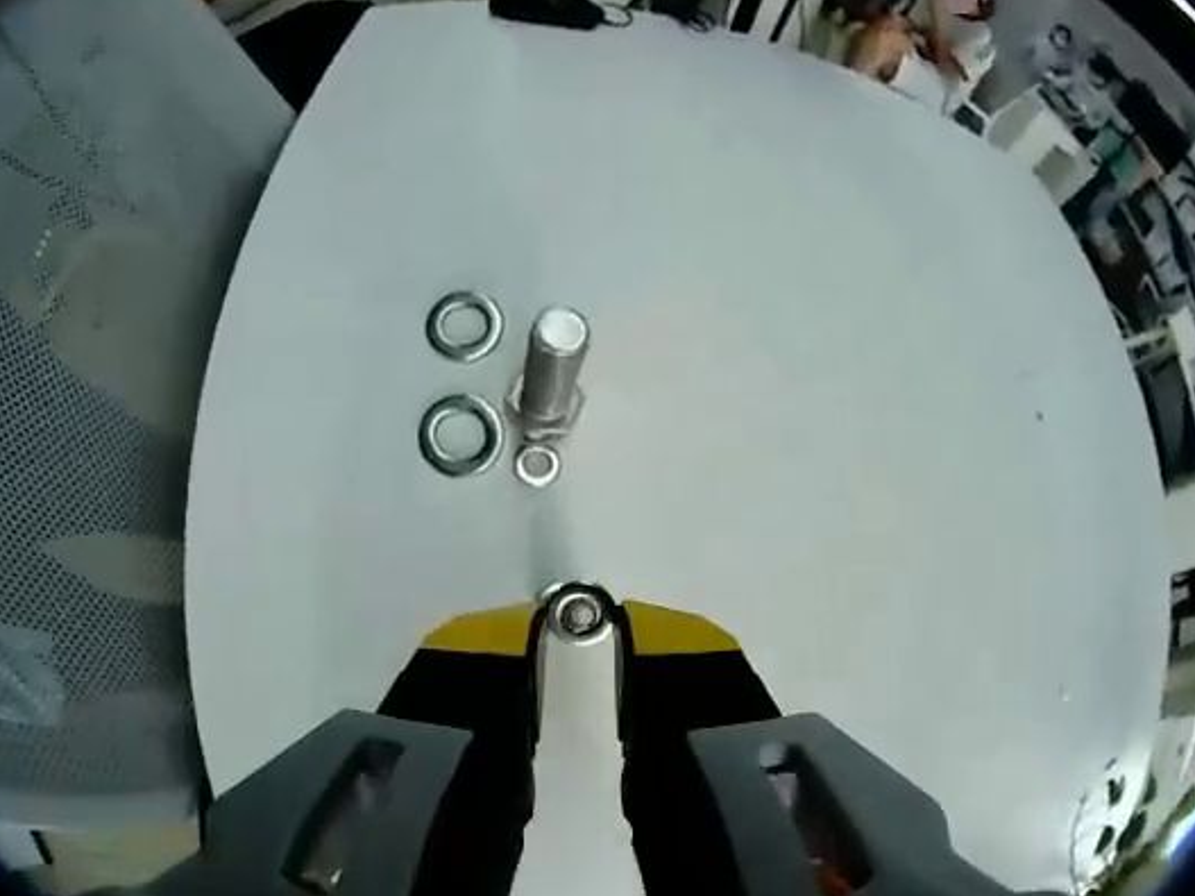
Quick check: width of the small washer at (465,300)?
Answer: 1.4 in
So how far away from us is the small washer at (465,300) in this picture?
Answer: 8.9 in
